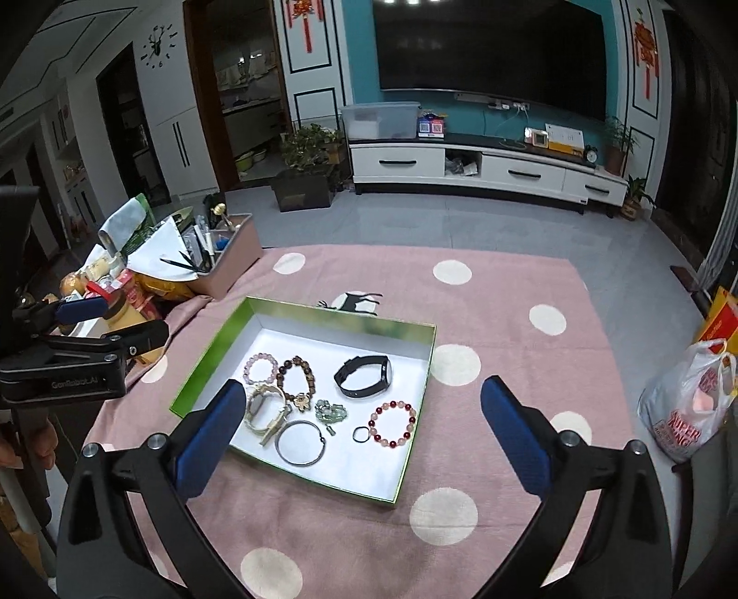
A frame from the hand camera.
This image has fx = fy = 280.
[request] Tell me which of the surface at <419, 396> and the TV cabinet at <484, 170> sits nearer to the lens.
[reply] the surface at <419, 396>
[request] Tell me which of the surface at <483, 308> and the green-rimmed white box at <213, 350> sits nearer to the lens.
[reply] the green-rimmed white box at <213, 350>
[request] Tell me which of the surface at <180, 154> and the surface at <487, 108> sits nearer to the lens.
[reply] the surface at <487, 108>
[request] Tell me which of the surface at <228, 126> and the surface at <307, 167> sits nearer to the lens.
[reply] the surface at <307, 167>
[request] Estimate the distance between the camera and the surface at <572, 237>. Round it.
[reply] 137 centimetres
[request] Tell me how far it is between the TV cabinet at <484, 170> and the green-rimmed white box at <213, 350>. Round it.
[reply] 179 centimetres
